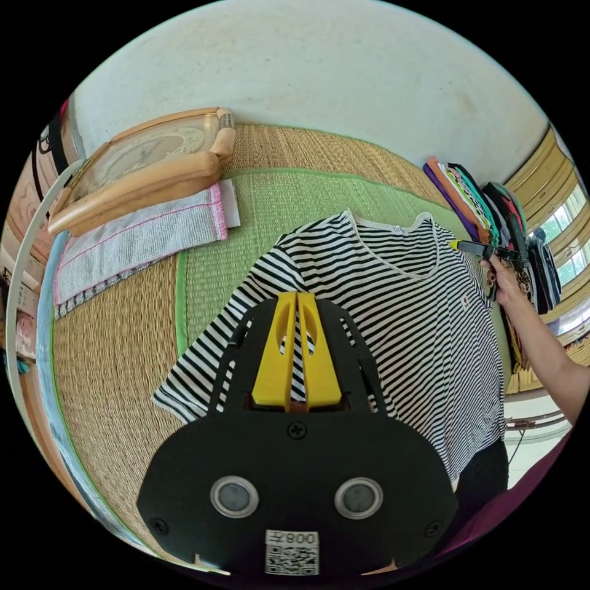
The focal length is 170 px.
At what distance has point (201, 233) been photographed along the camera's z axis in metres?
0.217

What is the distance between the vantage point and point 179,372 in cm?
16.7

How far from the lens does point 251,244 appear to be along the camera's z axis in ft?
0.851

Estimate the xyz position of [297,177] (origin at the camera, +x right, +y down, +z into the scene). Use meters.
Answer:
(-0.002, -0.278, 0.338)

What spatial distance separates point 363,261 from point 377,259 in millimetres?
39

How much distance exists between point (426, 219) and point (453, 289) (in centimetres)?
23.8

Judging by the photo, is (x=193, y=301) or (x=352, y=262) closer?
(x=193, y=301)

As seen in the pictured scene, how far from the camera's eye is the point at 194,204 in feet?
0.732

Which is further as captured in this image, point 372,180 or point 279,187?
point 372,180

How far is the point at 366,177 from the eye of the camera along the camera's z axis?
42.6 centimetres

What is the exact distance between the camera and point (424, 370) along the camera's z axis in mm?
262

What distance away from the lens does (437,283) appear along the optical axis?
1.139ft

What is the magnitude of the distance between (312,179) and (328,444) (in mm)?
450

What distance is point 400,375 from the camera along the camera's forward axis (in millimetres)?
247

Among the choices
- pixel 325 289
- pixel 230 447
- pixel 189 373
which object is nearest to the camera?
pixel 230 447

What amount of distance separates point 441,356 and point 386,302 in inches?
7.62

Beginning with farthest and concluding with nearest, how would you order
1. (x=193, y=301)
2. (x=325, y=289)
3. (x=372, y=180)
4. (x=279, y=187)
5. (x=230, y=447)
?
(x=372, y=180)
(x=279, y=187)
(x=325, y=289)
(x=193, y=301)
(x=230, y=447)

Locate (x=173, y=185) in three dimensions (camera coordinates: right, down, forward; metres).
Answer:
(-0.209, -0.190, 0.205)

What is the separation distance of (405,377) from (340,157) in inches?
24.43

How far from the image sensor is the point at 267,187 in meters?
0.309

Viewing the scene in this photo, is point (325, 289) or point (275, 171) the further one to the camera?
point (275, 171)

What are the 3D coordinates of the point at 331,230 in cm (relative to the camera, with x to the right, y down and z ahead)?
(6.1, -12.7, 29.7)

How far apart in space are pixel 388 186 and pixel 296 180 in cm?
33.8
